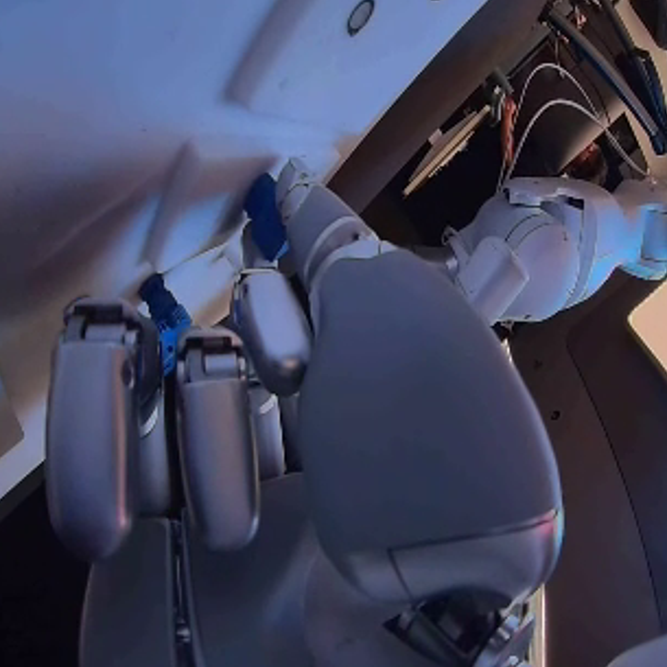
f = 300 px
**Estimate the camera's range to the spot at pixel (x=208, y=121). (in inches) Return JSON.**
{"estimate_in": 3.0}

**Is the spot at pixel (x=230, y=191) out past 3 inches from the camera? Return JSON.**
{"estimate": true}

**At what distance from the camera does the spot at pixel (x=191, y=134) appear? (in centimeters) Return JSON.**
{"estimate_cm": 7.6}

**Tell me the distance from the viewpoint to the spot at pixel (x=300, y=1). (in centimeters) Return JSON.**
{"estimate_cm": 5.8}

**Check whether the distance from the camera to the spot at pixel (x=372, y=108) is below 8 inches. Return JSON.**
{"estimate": true}

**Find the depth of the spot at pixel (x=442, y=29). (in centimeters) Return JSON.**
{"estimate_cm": 12.5}

